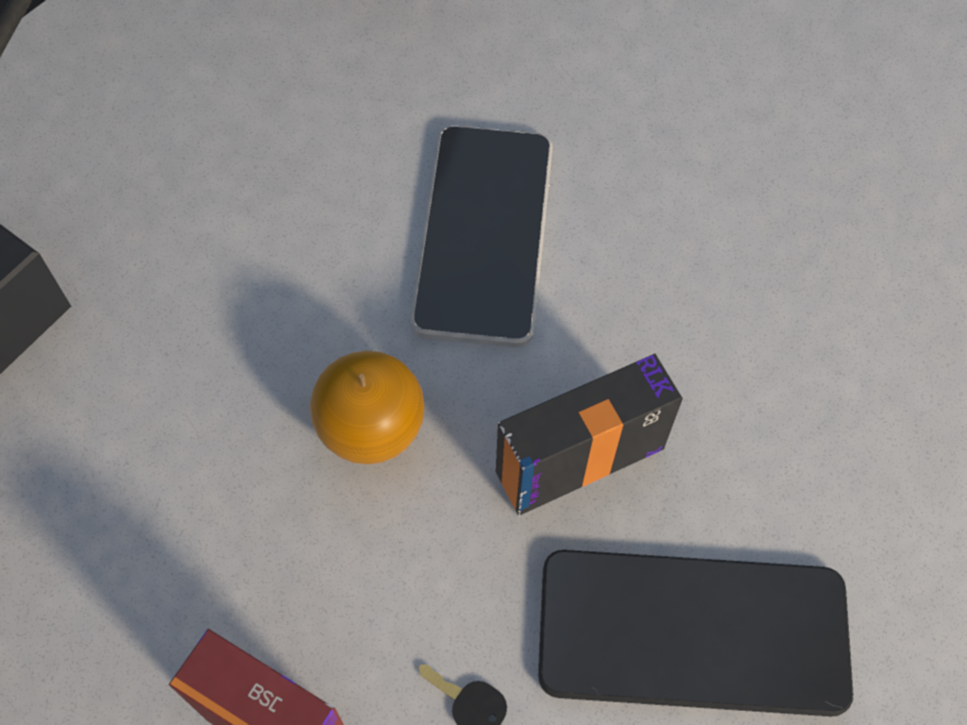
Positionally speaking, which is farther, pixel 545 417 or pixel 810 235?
pixel 810 235

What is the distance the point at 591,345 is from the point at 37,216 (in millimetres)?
338

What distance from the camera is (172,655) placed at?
0.613m

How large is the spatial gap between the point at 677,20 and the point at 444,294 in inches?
10.17

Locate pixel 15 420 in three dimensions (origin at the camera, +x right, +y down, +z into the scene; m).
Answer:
(-0.256, 0.032, 0.669)

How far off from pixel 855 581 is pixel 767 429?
0.093 m

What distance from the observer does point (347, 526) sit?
0.644 m

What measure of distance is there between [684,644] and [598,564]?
0.190 ft

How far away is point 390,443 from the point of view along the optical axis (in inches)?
24.56

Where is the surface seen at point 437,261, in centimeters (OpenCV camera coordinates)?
(-2.6, -5.8, 70.6)

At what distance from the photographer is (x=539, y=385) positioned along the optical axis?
2.234ft

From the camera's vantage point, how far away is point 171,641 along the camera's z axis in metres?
0.616

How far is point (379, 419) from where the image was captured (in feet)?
2.022

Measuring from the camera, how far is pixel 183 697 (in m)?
0.534

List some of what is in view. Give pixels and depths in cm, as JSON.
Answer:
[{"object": "box", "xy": [585, 433], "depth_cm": 59.4}, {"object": "phone", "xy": [695, 633], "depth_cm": 61.2}]

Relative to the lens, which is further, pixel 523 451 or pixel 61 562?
pixel 61 562

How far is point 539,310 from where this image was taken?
702mm

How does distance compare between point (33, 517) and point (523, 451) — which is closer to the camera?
point (523, 451)
